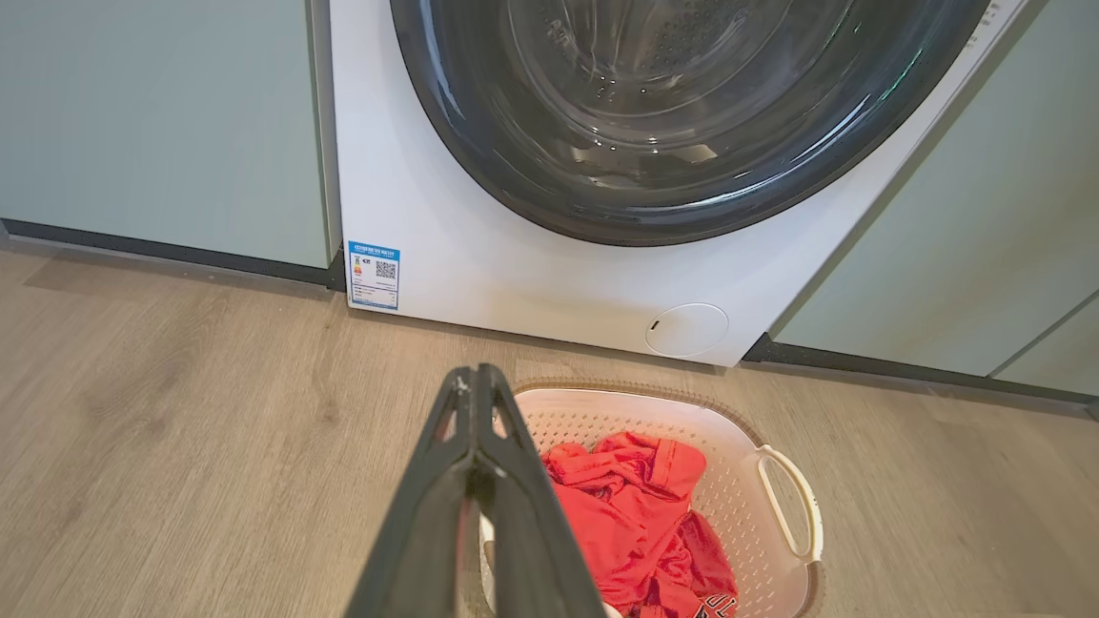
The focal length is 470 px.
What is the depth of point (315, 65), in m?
0.454
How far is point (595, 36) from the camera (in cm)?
43.7
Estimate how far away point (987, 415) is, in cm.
78.9
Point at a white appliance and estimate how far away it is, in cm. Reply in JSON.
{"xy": [457, 260], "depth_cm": 60.9}
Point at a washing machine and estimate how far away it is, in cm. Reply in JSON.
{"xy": [622, 151], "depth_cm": 48.2}
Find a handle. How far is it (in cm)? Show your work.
Position in the image: (813, 551)
Edges: (770, 446), (818, 560)
Apparent size = sqrt((818 - 770)**2 + (560 - 446)**2) = 124 px
True size ~ 10.6 cm
Distance from the camera = focal length * true size / apparent size = 470 * 10.6 / 124 = 40.2 cm
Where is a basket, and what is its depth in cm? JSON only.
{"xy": [576, 411], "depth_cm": 51.7}
